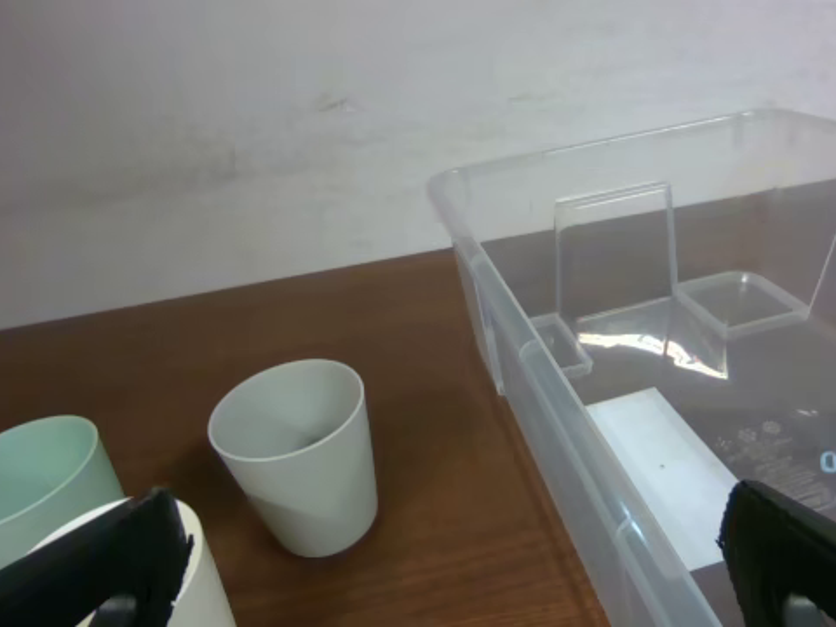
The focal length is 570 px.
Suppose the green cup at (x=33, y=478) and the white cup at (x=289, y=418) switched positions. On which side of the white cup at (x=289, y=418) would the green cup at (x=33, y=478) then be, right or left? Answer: right
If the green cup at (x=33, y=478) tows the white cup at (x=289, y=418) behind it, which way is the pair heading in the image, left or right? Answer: left
